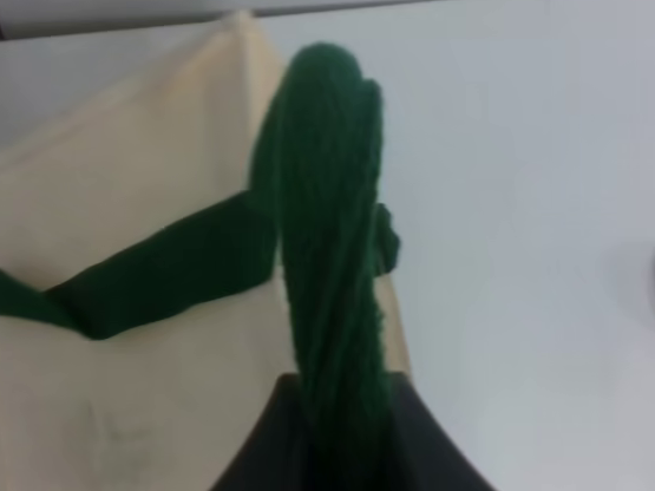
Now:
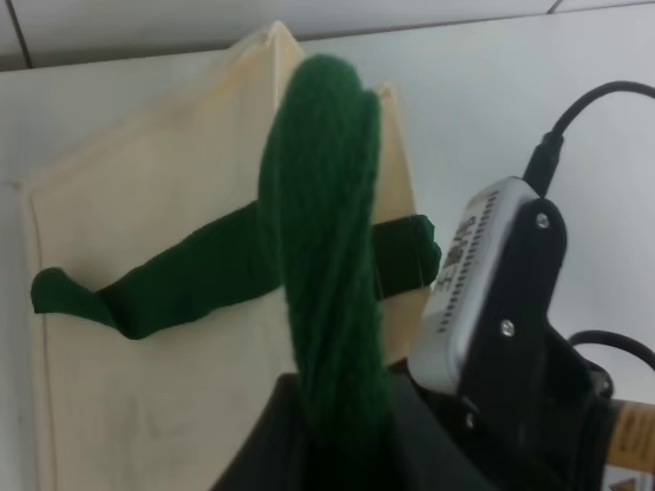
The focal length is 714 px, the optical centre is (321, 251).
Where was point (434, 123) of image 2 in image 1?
[424, 103]
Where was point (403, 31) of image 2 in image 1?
[392, 6]
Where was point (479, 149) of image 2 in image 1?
[469, 130]
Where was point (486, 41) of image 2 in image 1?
[478, 19]
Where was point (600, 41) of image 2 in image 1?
[594, 20]
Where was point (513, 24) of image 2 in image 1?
[506, 0]
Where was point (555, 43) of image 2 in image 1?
[548, 21]
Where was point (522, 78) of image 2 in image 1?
[514, 57]
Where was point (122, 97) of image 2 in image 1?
[97, 72]
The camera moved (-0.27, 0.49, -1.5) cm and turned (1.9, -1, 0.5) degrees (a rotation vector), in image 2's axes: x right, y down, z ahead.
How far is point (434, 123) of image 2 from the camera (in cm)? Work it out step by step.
In image 1: (424, 103)
Lens distortion: small
Without the rotation = (424, 103) rotated by (-1.9, 1, -0.5) degrees = (435, 126)
Shift in y = 126 - 123 = 3 px, too small to triangulate
Estimated depth ≈ 54.0 cm
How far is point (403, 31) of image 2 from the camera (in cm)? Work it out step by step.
In image 1: (392, 6)
Lens distortion: small
Without the rotation = (392, 6) rotated by (-1.9, 1, -0.5) degrees = (402, 31)
Shift in x = 402 - 403 = -1 px, too small to triangulate
Estimated depth ≈ 55.3 cm
